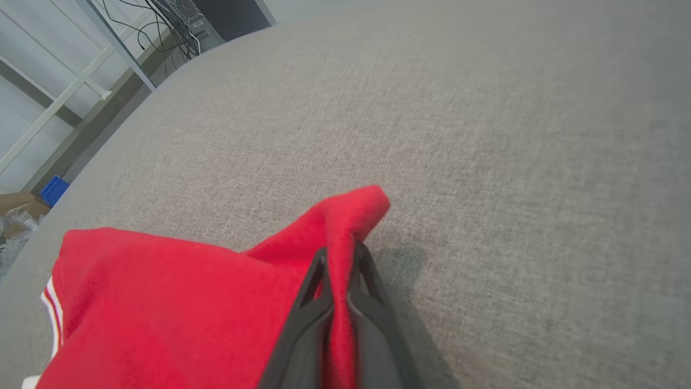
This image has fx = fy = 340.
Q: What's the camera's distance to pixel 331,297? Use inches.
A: 3.1 inches
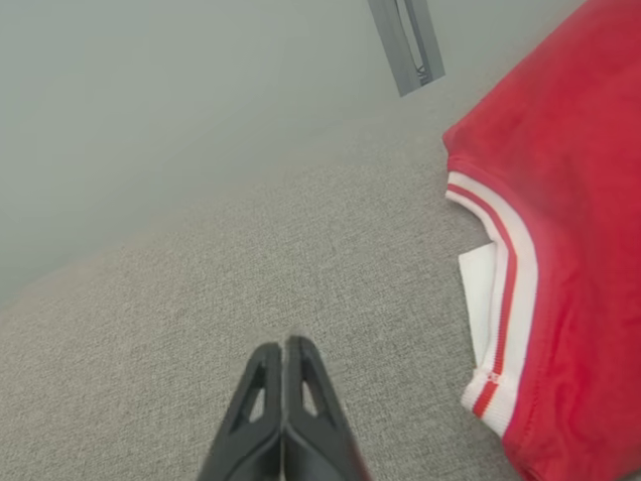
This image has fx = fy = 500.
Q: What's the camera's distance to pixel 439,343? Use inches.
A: 8.3 inches
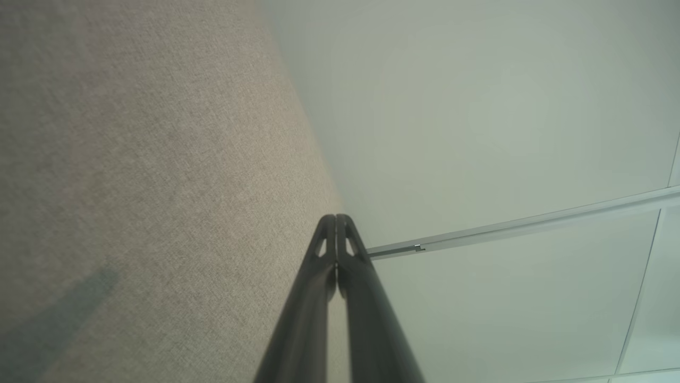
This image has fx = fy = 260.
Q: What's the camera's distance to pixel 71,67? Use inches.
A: 4.8 inches
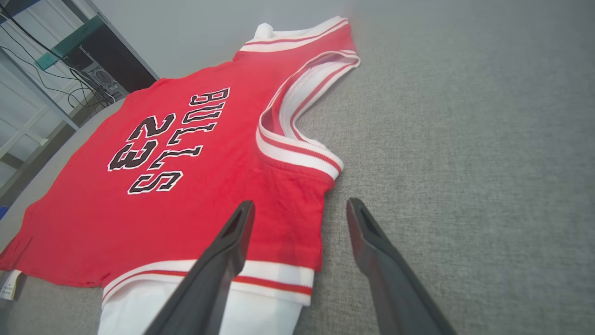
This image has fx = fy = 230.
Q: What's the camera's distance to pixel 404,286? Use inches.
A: 2.5 inches
